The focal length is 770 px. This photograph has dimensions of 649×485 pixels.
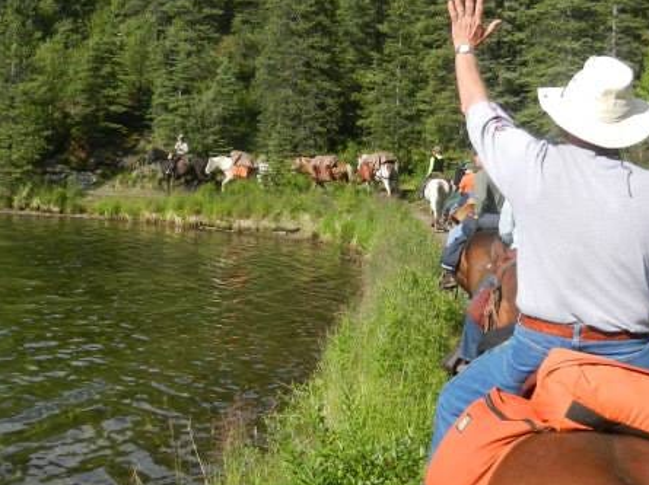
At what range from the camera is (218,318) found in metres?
17.0

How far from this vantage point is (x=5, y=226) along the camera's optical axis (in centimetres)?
3053

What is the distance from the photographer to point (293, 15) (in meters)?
42.4

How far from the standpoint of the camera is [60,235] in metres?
28.9

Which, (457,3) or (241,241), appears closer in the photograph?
(457,3)

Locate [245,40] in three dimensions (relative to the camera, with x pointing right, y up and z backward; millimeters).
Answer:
(-5346, 13841, -51559)

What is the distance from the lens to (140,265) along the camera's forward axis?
2324cm

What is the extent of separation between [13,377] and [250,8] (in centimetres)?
4833

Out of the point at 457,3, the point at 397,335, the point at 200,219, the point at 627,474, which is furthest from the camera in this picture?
the point at 200,219

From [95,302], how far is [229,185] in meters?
20.9

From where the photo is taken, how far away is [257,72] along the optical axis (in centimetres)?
4685

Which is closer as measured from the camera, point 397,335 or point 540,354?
point 540,354

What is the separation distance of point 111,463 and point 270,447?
1949 millimetres

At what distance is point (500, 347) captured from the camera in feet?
14.1

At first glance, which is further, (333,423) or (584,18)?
(584,18)

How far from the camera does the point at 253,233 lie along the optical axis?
1305 inches

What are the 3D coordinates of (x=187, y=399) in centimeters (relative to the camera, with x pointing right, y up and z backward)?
(-207, -231, -1174)

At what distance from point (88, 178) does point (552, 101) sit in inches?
1543

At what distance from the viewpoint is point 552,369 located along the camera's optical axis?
11.6ft

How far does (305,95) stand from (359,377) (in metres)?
33.6

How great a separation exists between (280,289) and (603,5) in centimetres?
1493

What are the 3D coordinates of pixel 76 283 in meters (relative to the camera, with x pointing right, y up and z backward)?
(-6.45, -1.08, -19.71)

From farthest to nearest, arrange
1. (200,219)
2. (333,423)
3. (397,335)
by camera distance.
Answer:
(200,219) → (397,335) → (333,423)
